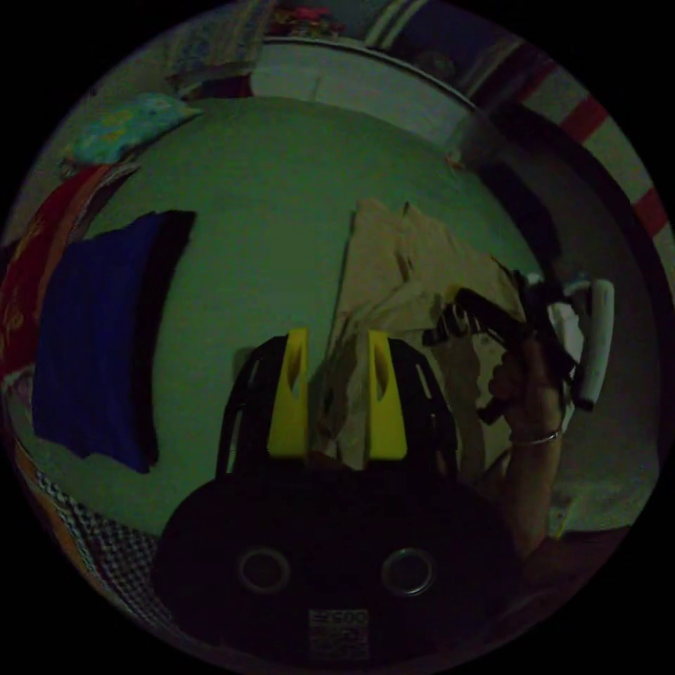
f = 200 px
deeper of the spot at pixel (247, 227) and the spot at pixel (291, 202) = The spot at pixel (291, 202).
the spot at pixel (223, 246) distance to camera = 22.3 cm.
3D dist the spot at pixel (192, 420) to the spot at pixel (291, 202) = 34.8 cm.
nearest to cam (the spot at pixel (192, 420)|the spot at pixel (190, 242)) = The spot at pixel (192, 420).
the spot at pixel (231, 230) z distance from camera = 23.3 cm.
the spot at pixel (205, 259) camera range = 21.1 cm.
